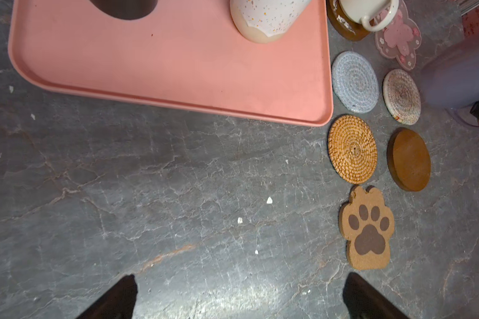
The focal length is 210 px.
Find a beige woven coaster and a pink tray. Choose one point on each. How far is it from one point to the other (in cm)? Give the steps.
Beige woven coaster: at (352, 144), depth ≈ 34.8 cm
Pink tray: at (178, 59), depth ≈ 25.9 cm
Offset in the image plane ≈ 27.4 cm
Depth offset = 34.8 − 25.9 = 8.9 cm
Straight-line distance = √(offset in the image plane² + depth offset²) = √(27.4² + 8.9²) = 28.8 cm
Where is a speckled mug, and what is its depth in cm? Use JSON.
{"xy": [268, 3], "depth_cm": 23.4}
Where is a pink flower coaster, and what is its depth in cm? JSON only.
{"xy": [400, 37], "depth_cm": 44.1}
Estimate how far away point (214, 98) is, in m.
0.271
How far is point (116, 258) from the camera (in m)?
0.213
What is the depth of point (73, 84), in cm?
21.6
